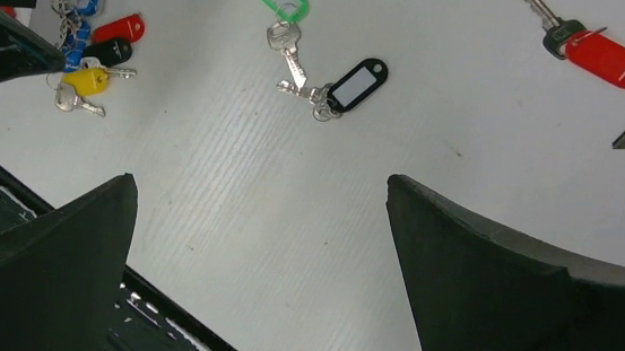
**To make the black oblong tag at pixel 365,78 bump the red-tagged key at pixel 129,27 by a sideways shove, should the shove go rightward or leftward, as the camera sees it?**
leftward

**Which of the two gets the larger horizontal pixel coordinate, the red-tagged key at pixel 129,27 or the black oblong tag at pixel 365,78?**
the black oblong tag

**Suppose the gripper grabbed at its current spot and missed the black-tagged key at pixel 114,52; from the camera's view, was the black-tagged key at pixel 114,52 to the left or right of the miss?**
left

